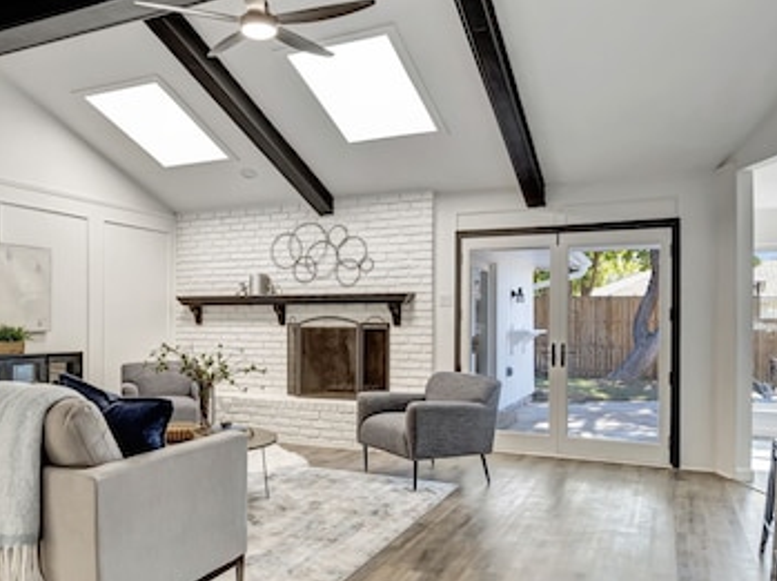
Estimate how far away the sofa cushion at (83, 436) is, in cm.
223.6
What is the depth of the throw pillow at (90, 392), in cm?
280.3
